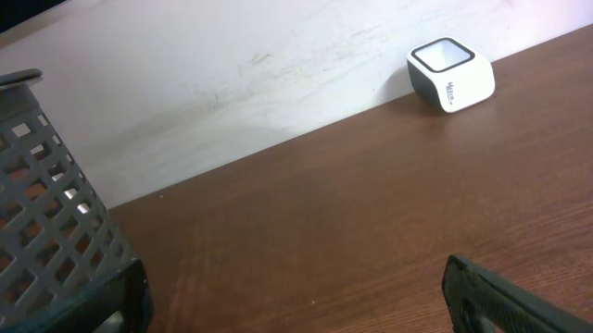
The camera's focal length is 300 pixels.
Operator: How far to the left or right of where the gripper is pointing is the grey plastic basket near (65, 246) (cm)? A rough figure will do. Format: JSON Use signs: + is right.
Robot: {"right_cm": -22}
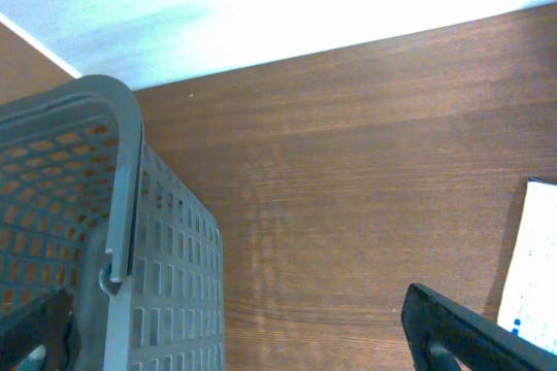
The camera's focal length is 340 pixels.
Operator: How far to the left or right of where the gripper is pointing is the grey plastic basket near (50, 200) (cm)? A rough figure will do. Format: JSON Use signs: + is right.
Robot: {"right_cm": -25}
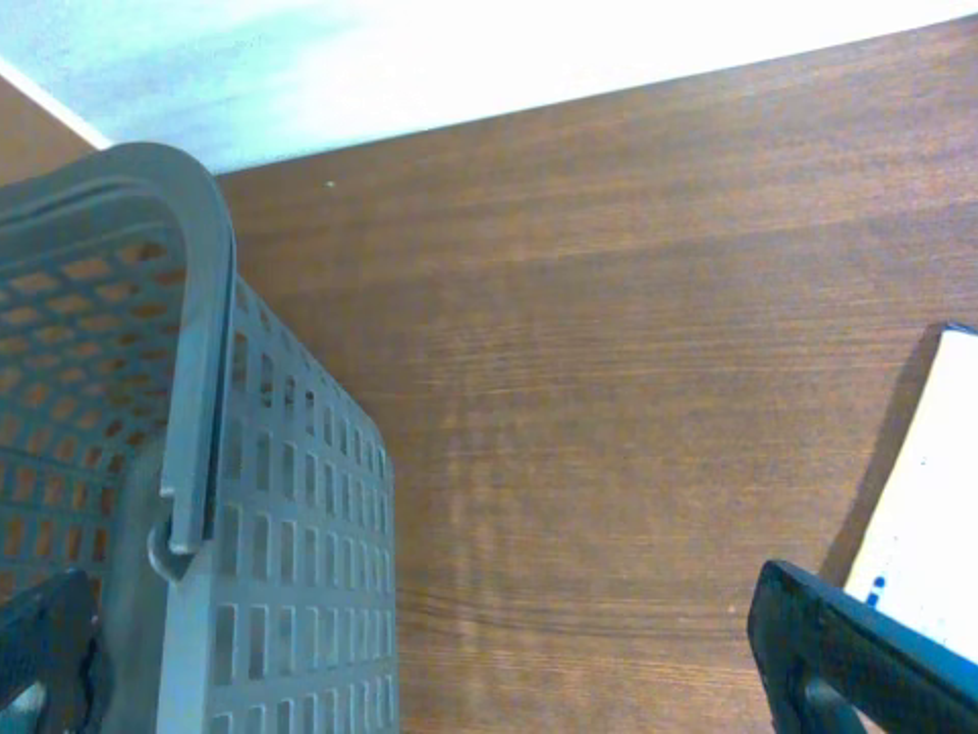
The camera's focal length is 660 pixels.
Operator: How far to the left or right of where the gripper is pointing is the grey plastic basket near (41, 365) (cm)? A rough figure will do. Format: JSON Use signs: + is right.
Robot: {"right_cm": -25}
